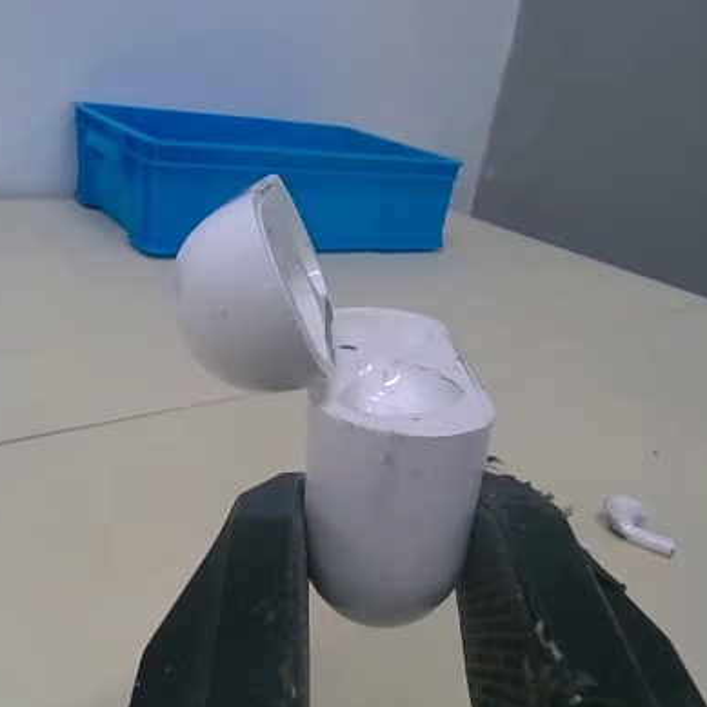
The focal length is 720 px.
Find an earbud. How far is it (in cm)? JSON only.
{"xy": [626, 513], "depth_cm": 28.0}
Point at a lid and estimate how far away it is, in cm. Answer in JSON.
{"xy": [255, 317], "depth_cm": 7.3}
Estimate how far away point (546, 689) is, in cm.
6.1
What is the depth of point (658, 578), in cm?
25.7
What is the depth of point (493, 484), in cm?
8.7
